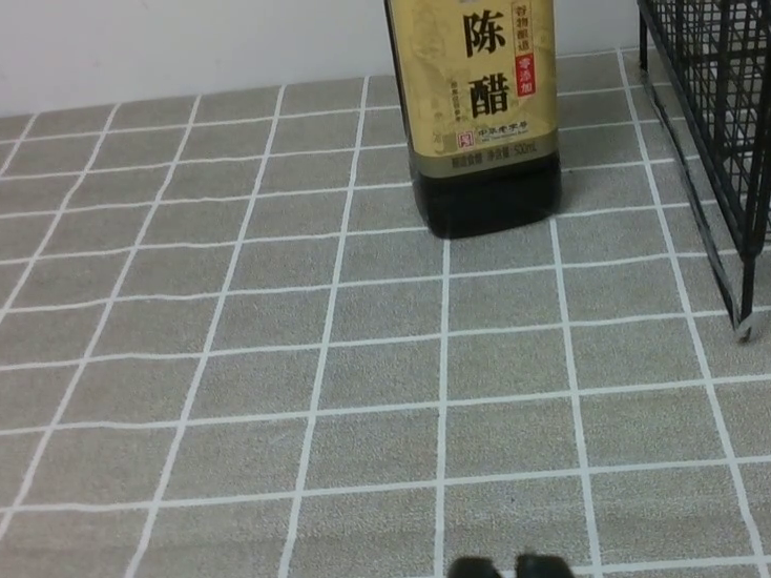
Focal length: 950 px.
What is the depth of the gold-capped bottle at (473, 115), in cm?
38.1
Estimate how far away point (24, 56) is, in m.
0.53
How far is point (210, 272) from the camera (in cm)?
41.5
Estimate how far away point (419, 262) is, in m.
0.41
